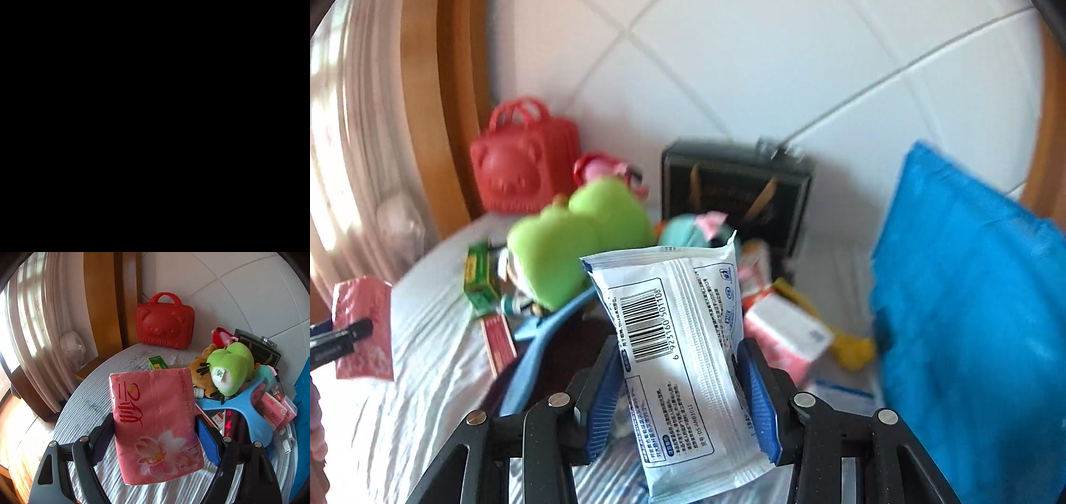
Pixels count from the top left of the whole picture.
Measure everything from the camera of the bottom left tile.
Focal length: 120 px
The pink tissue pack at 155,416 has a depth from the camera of 10.5 centimeters.
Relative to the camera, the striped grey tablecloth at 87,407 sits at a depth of 34.9 centimeters.
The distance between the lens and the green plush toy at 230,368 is 23.4 centimeters.
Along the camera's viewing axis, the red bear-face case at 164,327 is 49.7 centimeters out.
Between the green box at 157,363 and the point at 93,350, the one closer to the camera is the green box at 157,363.
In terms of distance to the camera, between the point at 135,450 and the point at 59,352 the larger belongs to the point at 59,352.
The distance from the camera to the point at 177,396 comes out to 11.1 centimeters.
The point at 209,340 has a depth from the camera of 58.1 centimeters.
